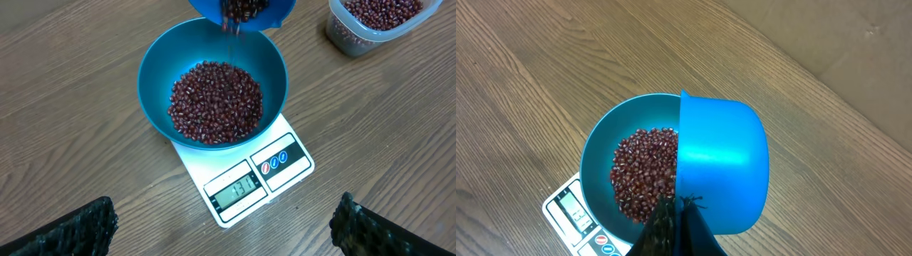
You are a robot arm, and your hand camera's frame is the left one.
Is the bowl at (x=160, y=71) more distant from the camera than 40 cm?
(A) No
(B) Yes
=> A
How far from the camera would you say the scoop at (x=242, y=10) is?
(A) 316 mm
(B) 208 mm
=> B
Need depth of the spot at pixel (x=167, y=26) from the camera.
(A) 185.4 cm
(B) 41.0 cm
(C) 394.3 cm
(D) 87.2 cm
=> B
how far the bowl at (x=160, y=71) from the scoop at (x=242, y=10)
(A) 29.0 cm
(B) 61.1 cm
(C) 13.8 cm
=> C
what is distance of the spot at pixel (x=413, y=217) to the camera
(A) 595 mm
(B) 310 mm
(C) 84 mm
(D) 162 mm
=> B
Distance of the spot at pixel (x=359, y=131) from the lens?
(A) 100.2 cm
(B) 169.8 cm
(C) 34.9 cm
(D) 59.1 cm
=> C
